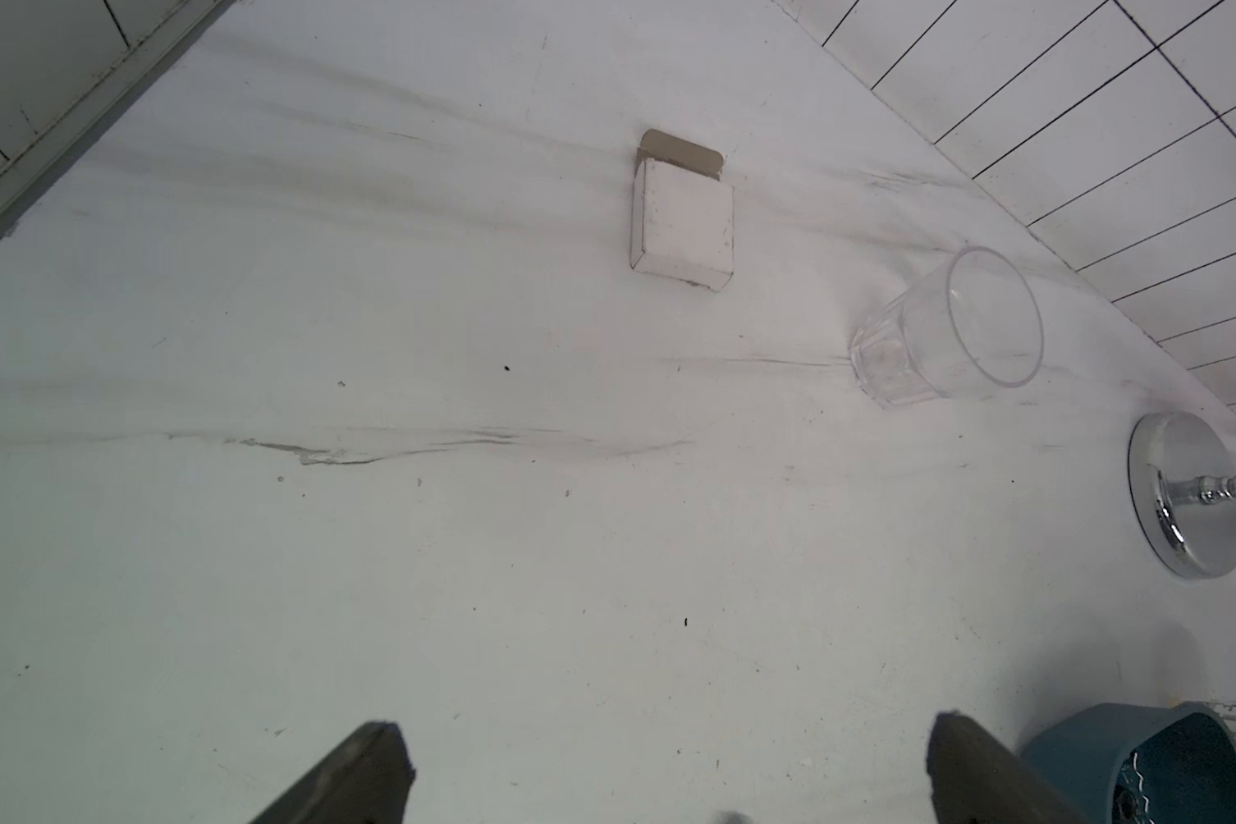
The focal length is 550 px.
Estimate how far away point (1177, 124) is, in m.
0.423
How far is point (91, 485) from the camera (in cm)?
21.8
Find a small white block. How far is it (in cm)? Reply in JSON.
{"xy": [681, 231], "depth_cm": 33.3}
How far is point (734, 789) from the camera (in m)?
0.299
